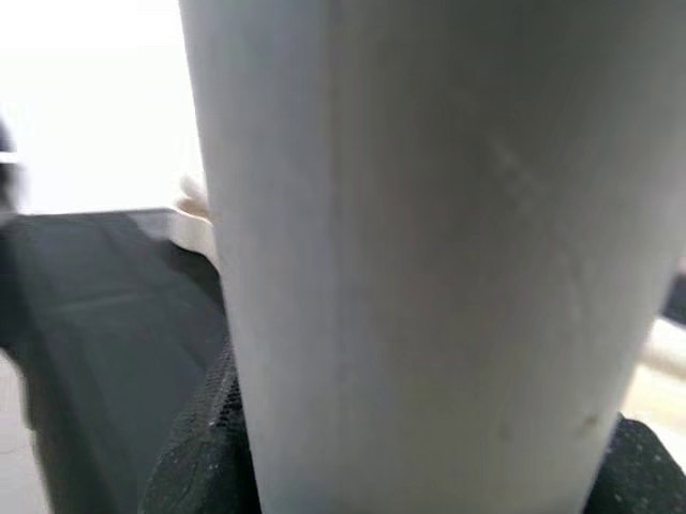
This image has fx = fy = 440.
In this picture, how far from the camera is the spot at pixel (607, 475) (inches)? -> 2.6 inches
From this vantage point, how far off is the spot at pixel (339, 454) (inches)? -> 2.6 inches
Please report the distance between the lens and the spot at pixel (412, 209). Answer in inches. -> 2.0 inches
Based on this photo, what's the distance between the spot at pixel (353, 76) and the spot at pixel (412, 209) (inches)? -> 0.6 inches
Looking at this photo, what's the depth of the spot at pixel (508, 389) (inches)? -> 2.2 inches
